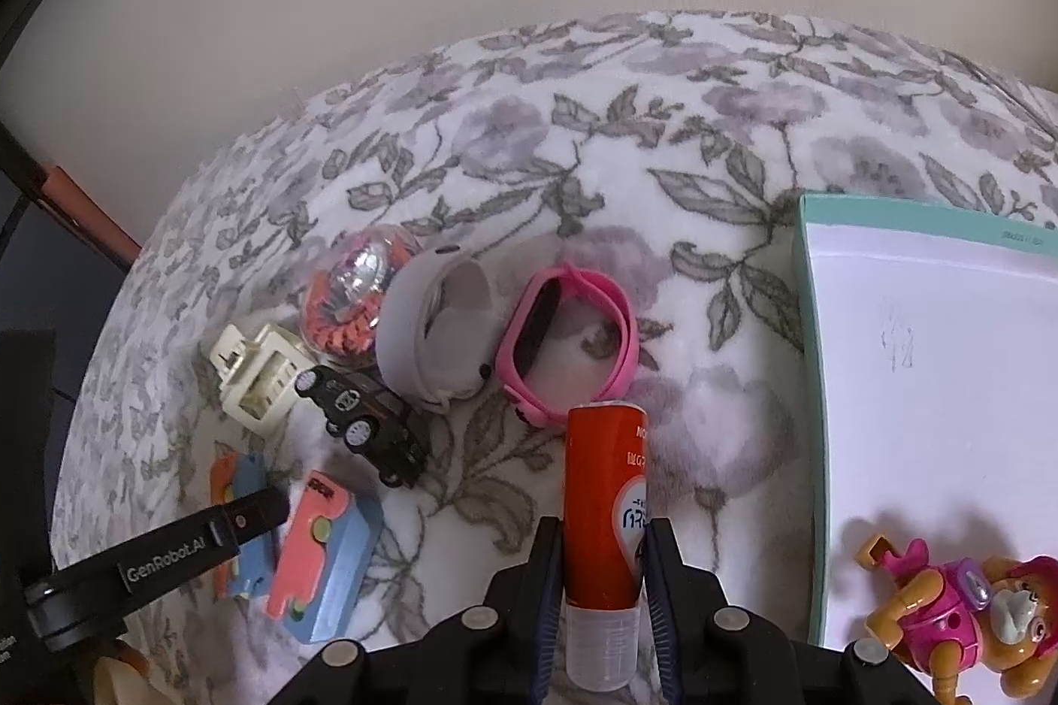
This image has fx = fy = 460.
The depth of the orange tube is 4 inches.
